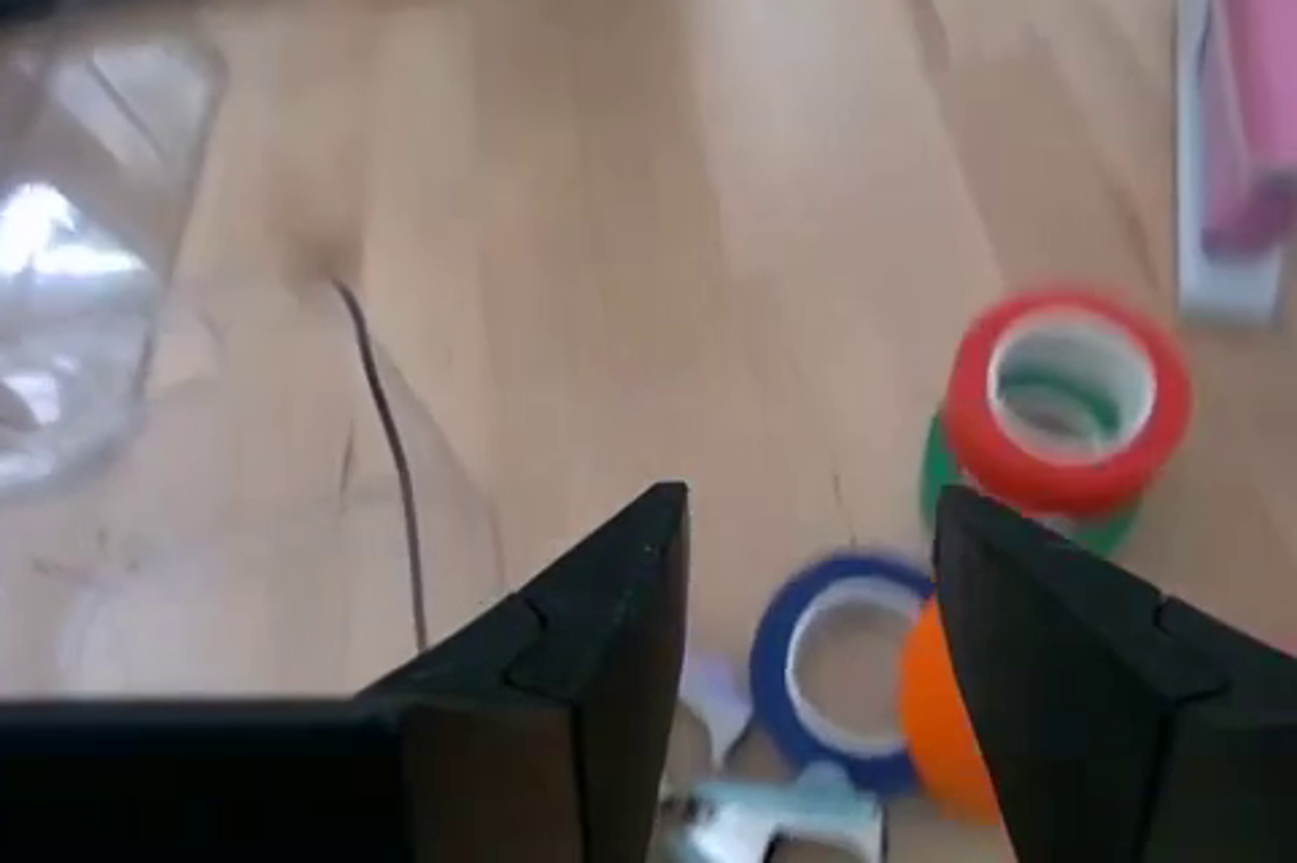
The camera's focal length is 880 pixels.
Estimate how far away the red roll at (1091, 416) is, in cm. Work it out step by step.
Actual size ≈ 6.0 cm
Opposite edges: (957, 350), (1170, 456)
Size in the image = √((1170 - 957)² + (456 - 350)²) = 238 px
Depth = focal length × actual size / size in the image = 880 × 6.0 / 238 = 22.2 cm
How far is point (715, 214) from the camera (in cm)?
33.3
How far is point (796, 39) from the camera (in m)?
0.372
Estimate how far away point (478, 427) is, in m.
0.303
